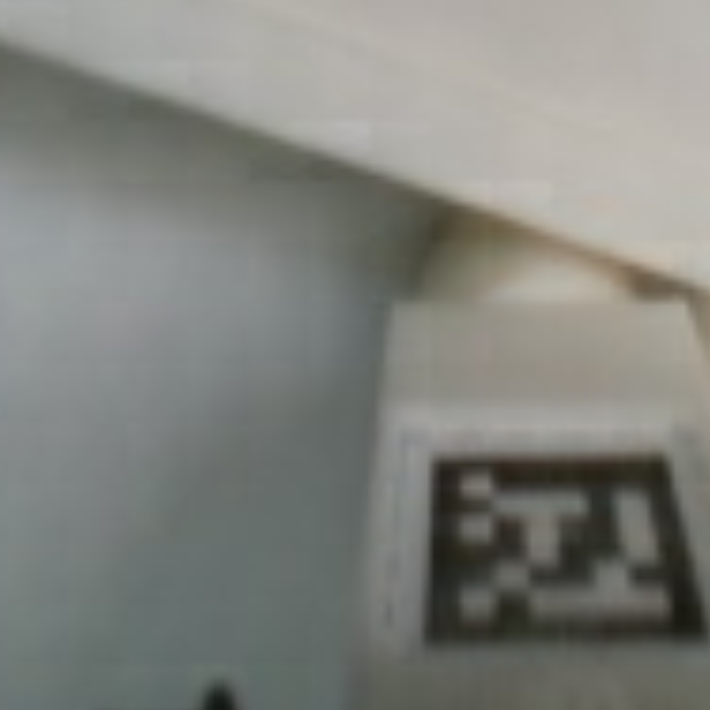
### Estimate the real-world distance between the spot at pixel x=487, y=562 and the spot at pixel x=33, y=11. Reply in plain English.
Looks like 0.063 m.

### How far away from the viewer does the spot at pixel x=147, y=71 sit? Reply in plain English.
The camera is 0.121 m from the spot at pixel x=147, y=71.

### Estimate the real-world distance between the spot at pixel x=585, y=18 and the spot at pixel x=502, y=668. Reply in plain English.
Estimated: 0.054 m.

### Guess how far the spot at pixel x=502, y=668 is from the lens. Reply in plain English.
Approximately 0.074 m.

### What's the 3D distance the spot at pixel x=94, y=268 to the spot at pixel x=449, y=388? Reply in plain English.
Roughly 0.067 m.

### Give me the depth of the spot at pixel x=487, y=562. Reply in plain English.
It's about 0.081 m away.

